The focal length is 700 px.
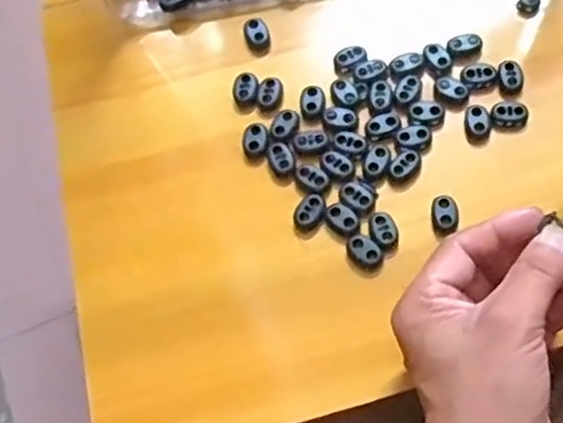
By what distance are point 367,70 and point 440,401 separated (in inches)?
8.45

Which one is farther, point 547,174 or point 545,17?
point 545,17

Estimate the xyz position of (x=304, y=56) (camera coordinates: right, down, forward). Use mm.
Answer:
(16, -96, 435)

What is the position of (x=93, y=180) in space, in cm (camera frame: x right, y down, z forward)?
(-10.8, -1.8, 43.0)

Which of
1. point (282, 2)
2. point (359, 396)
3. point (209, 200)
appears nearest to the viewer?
point (359, 396)

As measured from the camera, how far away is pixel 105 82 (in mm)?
454

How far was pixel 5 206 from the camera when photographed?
1.04m

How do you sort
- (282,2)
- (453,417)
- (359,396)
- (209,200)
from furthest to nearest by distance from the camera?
(282,2)
(209,200)
(359,396)
(453,417)

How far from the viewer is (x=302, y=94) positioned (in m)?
0.42

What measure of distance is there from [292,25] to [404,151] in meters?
0.12

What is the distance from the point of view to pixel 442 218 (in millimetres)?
375

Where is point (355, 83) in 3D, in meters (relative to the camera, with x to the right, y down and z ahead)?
(0.046, -0.077, 0.418)

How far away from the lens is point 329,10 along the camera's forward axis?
1.465 ft

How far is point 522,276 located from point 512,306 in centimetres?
1.6

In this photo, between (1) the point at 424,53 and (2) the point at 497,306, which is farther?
(1) the point at 424,53

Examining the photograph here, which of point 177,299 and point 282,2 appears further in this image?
point 282,2

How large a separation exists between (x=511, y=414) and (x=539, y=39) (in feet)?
0.81

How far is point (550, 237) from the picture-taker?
0.31m

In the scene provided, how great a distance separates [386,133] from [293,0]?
0.12 meters

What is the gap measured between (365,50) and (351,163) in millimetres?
78

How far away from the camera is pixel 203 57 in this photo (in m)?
0.45

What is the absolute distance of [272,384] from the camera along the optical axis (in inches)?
14.67

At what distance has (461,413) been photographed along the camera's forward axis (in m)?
0.27
